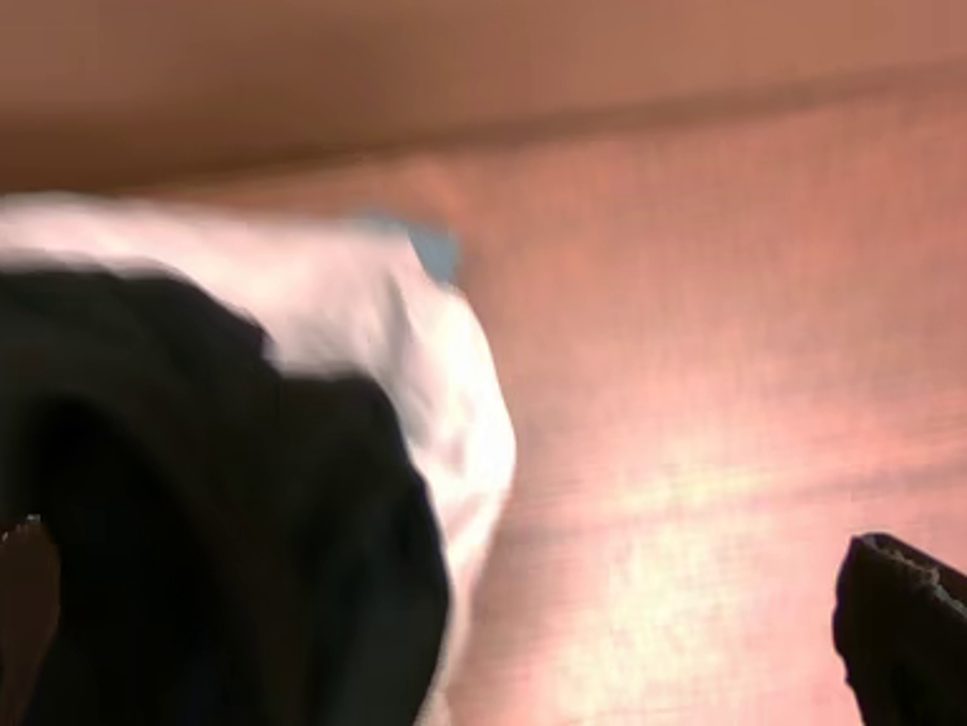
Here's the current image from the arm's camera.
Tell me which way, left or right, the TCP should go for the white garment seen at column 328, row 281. left
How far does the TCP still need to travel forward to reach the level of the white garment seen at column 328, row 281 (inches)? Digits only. 6
